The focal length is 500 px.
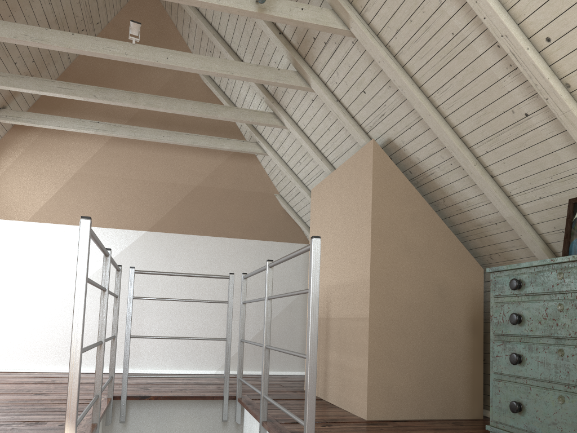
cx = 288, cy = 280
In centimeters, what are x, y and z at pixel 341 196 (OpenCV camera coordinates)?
(34, -54, 320)

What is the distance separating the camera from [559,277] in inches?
68.0

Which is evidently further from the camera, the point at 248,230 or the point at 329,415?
the point at 248,230

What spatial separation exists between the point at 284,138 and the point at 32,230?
2.36 meters

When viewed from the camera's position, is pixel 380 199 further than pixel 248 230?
No

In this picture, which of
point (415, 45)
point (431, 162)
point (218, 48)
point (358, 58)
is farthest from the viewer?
point (218, 48)

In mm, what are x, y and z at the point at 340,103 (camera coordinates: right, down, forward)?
(298, -1026, 2866)

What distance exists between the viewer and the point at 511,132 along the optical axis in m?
2.10

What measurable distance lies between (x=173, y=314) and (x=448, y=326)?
265 centimetres

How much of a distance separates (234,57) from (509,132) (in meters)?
2.00

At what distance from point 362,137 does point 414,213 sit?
21.5 inches

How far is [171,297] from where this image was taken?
15.0 ft

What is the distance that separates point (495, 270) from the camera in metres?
2.06

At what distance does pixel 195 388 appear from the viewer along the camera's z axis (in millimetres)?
3626

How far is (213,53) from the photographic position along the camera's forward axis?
11.8 ft

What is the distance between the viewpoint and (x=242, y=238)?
4.79m

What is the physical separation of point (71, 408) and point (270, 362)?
10.7ft

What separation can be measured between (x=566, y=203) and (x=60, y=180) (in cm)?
377

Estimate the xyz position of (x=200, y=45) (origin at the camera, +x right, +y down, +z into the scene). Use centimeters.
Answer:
(-65, -173, 365)

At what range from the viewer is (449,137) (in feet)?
7.70

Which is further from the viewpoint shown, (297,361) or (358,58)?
(297,361)

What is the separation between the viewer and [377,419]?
265 cm

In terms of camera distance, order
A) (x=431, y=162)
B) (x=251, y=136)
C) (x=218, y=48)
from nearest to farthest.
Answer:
(x=431, y=162), (x=218, y=48), (x=251, y=136)
